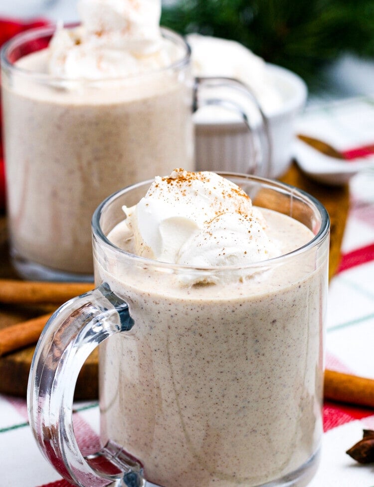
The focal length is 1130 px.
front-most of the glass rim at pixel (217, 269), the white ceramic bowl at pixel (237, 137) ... the glass rim
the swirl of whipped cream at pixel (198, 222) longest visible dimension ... 5.1 cm
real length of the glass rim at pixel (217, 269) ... 7.5 cm
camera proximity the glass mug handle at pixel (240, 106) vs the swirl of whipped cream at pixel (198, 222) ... the swirl of whipped cream
